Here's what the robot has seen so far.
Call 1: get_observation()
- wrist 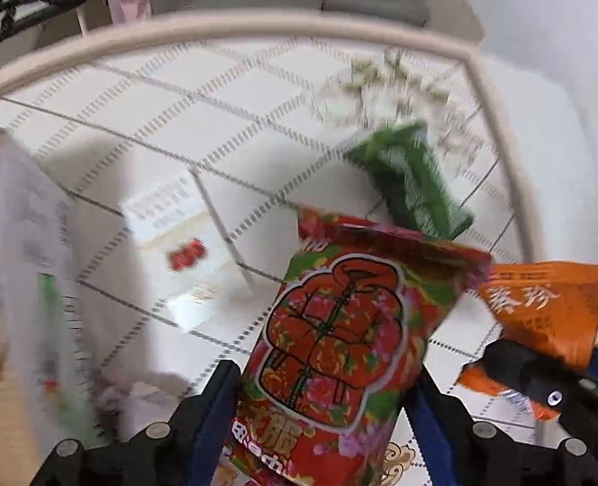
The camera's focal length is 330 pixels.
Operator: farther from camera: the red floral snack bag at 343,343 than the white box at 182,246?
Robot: no
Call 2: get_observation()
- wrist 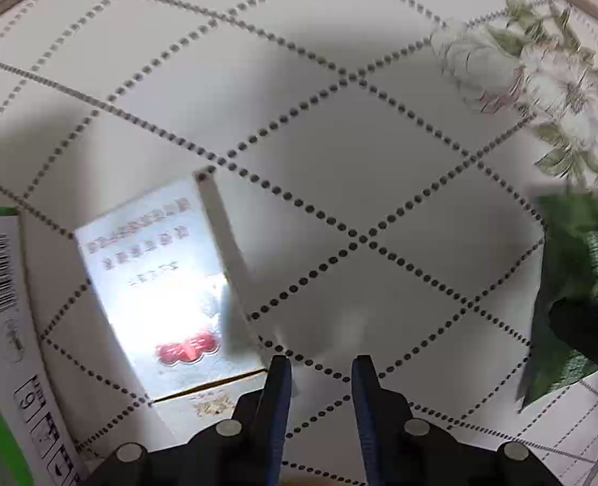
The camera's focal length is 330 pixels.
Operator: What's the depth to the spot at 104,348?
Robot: 107 mm
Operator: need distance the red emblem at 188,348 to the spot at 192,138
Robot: 71 mm
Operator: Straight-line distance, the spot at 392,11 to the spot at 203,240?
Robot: 111 mm
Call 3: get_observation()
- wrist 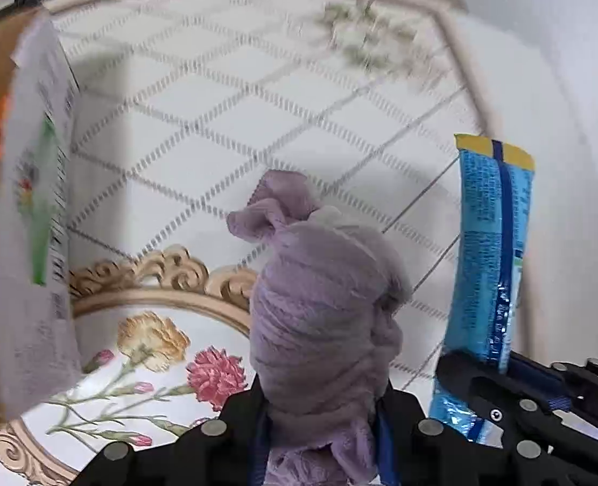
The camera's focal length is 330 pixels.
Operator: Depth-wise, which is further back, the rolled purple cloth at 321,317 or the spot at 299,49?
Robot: the spot at 299,49
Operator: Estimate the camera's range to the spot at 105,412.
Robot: 188 mm
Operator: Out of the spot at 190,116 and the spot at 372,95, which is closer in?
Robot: the spot at 190,116
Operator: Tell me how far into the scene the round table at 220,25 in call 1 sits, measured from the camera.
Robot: 262 mm
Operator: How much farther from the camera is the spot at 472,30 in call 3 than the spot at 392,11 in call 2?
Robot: 269 mm
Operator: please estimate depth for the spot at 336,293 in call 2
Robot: 111 mm
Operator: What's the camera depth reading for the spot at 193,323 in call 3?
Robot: 218 mm
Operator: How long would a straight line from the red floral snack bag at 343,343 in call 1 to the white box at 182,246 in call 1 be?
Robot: 159 mm
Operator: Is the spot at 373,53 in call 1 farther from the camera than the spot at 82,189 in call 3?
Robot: yes
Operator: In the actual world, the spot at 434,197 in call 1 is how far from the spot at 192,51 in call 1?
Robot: 242 mm
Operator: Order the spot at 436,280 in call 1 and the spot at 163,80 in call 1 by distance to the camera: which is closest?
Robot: the spot at 436,280 in call 1
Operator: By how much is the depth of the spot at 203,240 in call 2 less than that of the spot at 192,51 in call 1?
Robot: 146 mm
